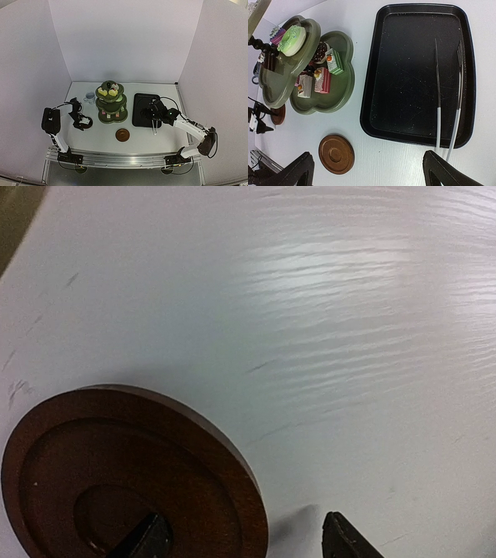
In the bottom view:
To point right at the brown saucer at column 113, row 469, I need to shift 46mm to the left and 22mm up.
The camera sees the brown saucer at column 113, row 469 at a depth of 88mm.
